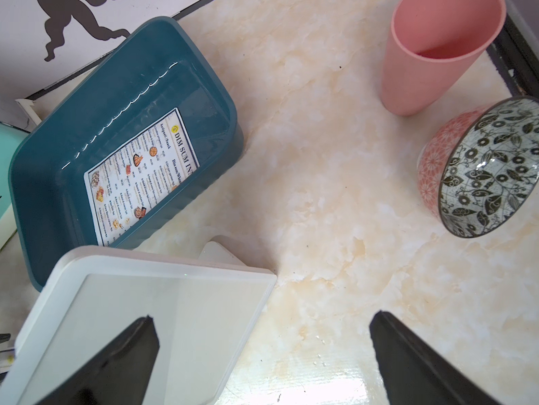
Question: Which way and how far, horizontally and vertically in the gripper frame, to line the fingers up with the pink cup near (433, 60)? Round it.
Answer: 14 cm to the right / 10 cm up

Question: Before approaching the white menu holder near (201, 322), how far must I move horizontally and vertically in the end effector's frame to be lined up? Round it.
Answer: 6 cm to the left / 9 cm down

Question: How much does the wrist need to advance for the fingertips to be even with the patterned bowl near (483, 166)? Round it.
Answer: about 17 cm

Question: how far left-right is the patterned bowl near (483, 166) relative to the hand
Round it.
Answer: 23 cm to the right

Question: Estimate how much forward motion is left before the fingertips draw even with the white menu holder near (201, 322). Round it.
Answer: about 7 cm

